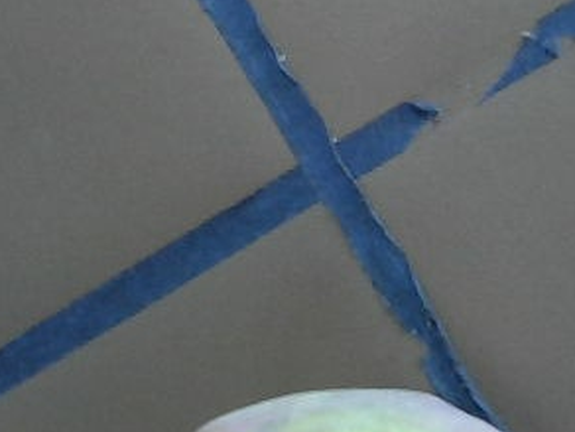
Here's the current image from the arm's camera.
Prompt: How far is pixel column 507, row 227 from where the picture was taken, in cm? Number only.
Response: 20.5

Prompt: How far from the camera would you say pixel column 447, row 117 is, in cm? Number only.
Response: 20.8

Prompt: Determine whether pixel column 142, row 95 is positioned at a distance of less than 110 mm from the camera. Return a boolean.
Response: False

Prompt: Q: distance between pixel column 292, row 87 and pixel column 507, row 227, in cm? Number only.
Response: 5.9

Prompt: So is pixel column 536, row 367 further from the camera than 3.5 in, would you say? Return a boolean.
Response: True

